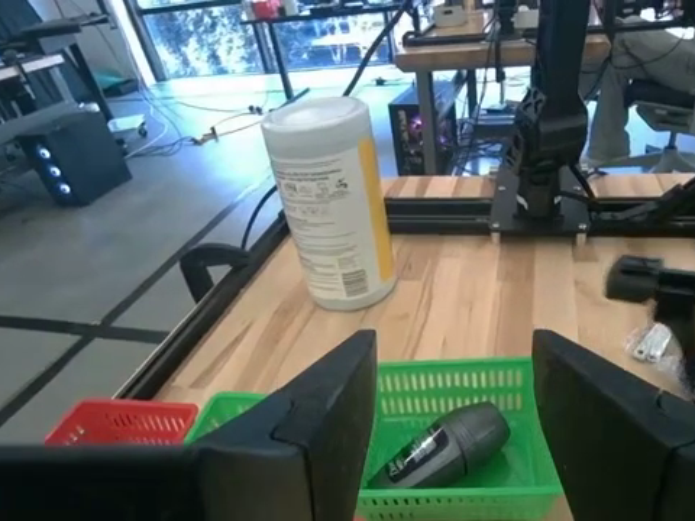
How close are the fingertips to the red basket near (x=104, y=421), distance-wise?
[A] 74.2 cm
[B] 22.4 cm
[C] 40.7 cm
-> [C]
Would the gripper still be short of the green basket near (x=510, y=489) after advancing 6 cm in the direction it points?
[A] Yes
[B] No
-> [A]
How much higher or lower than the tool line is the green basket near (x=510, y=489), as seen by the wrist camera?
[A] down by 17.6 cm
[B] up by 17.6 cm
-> [A]
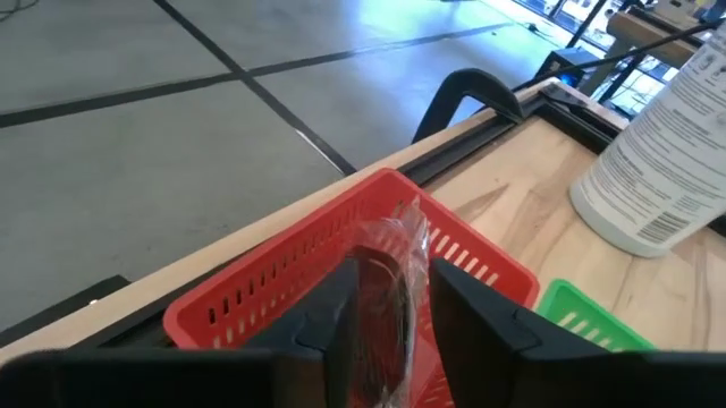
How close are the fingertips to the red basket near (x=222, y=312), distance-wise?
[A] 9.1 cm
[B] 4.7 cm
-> [A]
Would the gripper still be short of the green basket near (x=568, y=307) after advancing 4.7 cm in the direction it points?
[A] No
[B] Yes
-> [B]
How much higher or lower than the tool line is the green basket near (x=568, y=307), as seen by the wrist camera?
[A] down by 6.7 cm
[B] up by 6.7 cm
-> [A]
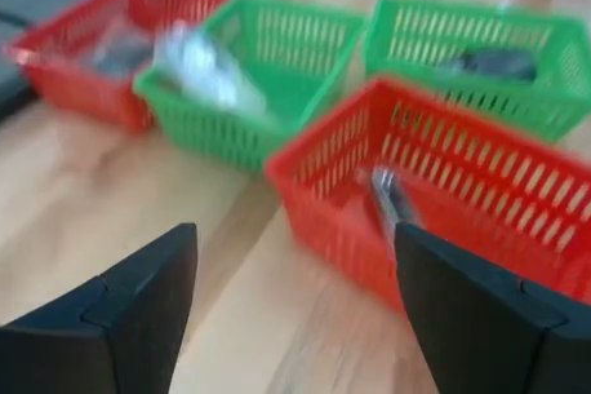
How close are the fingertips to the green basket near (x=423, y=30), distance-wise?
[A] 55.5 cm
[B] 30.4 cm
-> [B]
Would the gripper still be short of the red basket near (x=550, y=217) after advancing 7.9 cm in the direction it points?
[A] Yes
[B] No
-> [A]
